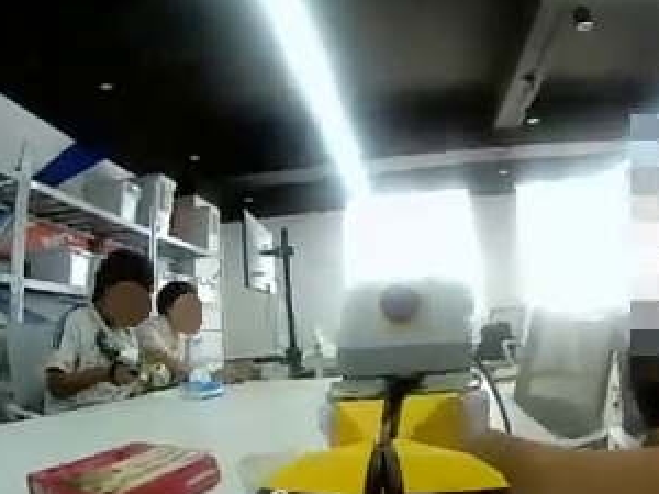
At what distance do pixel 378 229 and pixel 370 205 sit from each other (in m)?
0.318

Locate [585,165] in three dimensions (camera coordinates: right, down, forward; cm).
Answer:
(297.9, -94.9, 477.1)

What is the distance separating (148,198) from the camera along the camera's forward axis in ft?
11.891

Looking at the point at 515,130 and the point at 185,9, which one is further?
the point at 515,130

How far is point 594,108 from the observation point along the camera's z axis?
3812 mm

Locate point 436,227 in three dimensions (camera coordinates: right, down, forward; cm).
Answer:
(118.8, -22.0, 508.9)

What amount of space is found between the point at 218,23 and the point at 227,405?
215.8 cm

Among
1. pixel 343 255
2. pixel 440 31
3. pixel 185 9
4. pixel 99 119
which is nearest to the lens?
pixel 185 9

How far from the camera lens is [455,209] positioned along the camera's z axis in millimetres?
5087

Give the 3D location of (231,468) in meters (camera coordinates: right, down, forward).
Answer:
(-0.167, 0.355, 0.675)

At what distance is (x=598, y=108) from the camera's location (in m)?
3.808

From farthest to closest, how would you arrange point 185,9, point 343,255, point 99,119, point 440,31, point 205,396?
point 343,255
point 99,119
point 440,31
point 185,9
point 205,396

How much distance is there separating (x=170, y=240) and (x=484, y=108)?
307.1 centimetres

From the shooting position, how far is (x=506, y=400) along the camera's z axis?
3.294ft

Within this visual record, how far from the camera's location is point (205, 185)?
5063 millimetres

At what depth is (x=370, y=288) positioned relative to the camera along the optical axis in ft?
0.851

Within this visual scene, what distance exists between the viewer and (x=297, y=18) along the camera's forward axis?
223.1 centimetres

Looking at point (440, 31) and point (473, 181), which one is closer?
point (440, 31)

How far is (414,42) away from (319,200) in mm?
2661

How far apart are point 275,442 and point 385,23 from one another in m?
2.631

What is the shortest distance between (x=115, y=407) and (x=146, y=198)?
267.7 centimetres

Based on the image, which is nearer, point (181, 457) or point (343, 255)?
point (181, 457)

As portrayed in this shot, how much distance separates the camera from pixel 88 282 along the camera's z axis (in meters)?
2.805
